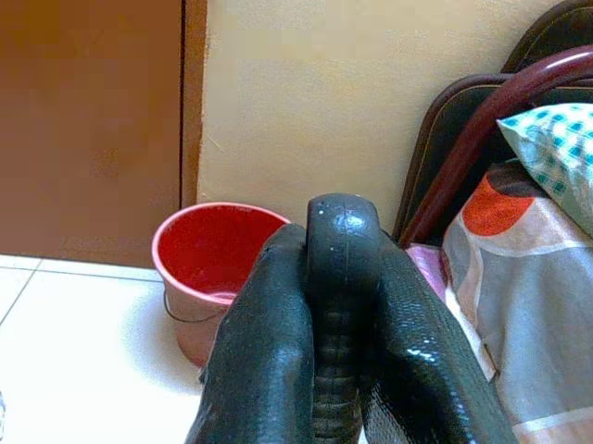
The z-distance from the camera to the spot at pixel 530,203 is 53.6cm.
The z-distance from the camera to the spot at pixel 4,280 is 87.7cm.
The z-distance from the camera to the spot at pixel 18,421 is 67.8cm.
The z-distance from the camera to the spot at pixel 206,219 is 80.1cm.
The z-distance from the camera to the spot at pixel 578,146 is 48.7cm.
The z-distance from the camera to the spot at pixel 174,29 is 62.1cm.
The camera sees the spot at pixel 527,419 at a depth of 46.6cm.
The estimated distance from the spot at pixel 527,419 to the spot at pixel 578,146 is 35.4cm.
